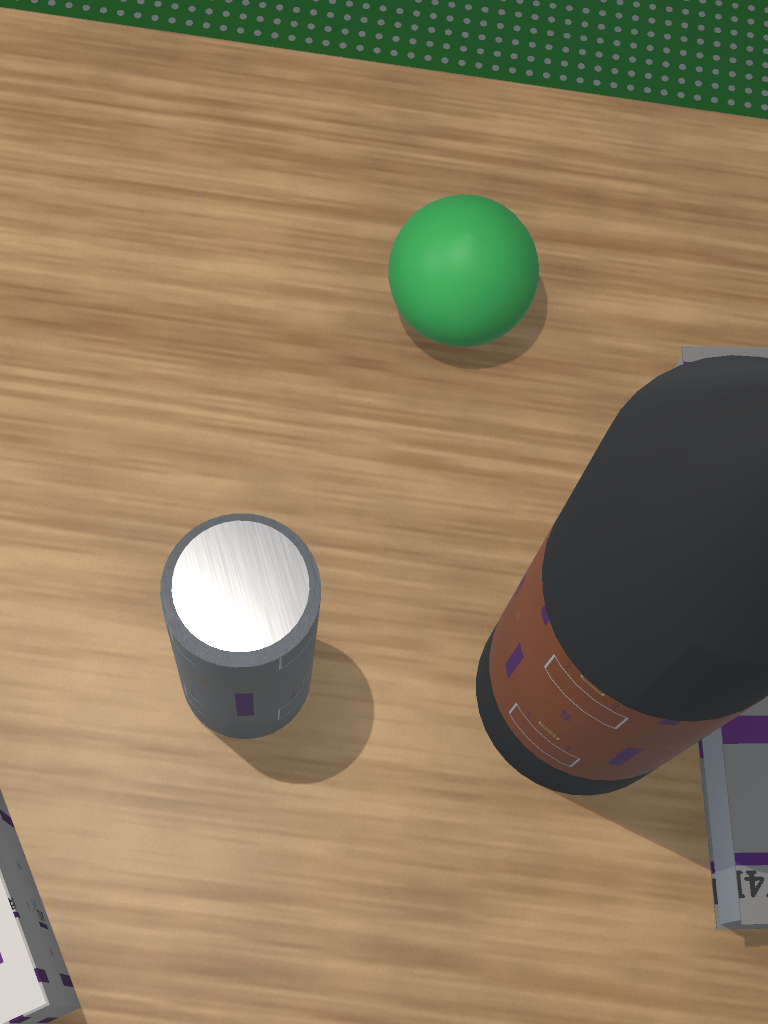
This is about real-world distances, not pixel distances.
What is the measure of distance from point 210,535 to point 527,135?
0.318 m

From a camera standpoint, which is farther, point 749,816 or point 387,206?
point 387,206

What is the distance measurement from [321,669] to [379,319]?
166 mm

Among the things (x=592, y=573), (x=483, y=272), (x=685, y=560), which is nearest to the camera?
(x=685, y=560)

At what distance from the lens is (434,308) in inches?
23.91

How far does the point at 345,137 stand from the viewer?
68.7 centimetres

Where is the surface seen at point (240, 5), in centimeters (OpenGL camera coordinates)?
(-16.8, 59.4, -168.4)

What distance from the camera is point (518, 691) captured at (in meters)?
0.520

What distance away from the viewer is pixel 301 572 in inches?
18.62

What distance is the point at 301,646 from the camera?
0.478m

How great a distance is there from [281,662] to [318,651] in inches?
5.00

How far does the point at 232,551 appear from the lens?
47.4 cm

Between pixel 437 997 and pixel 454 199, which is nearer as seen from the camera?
pixel 437 997

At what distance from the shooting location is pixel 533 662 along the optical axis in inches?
19.13

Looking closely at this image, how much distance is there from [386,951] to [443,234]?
0.958ft

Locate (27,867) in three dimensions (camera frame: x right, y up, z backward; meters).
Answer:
(-0.138, -0.138, -0.557)

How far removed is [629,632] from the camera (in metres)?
0.393
